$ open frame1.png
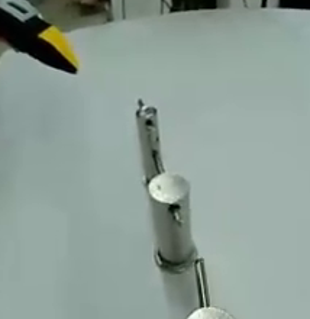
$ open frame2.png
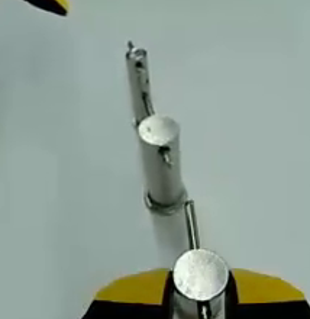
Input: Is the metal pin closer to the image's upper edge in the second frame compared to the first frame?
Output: yes
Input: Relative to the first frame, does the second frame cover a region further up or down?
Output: down
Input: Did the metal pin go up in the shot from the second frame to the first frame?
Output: no
